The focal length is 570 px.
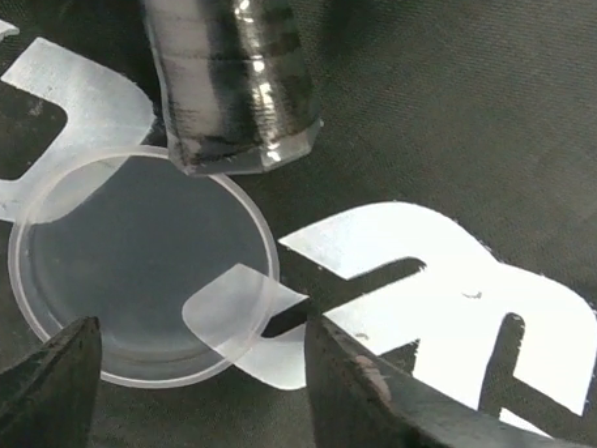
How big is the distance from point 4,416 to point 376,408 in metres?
0.06

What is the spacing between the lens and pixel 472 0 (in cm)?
10.9

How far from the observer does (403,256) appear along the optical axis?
0.14 meters

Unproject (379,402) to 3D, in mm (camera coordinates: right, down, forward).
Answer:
(12, 28, 88)

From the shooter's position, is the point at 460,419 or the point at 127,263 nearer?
the point at 460,419

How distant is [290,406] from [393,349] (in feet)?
0.11

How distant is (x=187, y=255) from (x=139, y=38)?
0.05 m

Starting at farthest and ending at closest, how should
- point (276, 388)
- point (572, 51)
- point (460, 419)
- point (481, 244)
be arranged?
point (276, 388), point (481, 244), point (572, 51), point (460, 419)

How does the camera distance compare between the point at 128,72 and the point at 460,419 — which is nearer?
the point at 460,419

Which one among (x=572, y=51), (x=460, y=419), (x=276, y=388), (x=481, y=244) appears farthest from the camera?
(x=276, y=388)

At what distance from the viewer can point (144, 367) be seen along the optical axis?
0.505 feet

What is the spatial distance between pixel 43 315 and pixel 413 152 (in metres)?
0.10

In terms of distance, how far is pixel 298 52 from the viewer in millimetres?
106

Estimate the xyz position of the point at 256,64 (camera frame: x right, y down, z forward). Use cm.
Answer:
(-0.8, -2.8, 10.0)

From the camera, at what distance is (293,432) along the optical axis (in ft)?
0.54

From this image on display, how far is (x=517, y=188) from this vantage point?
128 millimetres

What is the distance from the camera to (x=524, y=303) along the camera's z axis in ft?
0.47

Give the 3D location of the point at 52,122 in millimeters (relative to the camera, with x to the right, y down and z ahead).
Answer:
(-56, -23, 122)

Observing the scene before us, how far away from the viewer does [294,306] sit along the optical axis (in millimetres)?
148

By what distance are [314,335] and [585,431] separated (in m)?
0.08

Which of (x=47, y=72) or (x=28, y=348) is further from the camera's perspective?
(x=28, y=348)

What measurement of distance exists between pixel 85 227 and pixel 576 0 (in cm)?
11.2

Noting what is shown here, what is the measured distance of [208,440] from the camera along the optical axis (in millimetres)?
164
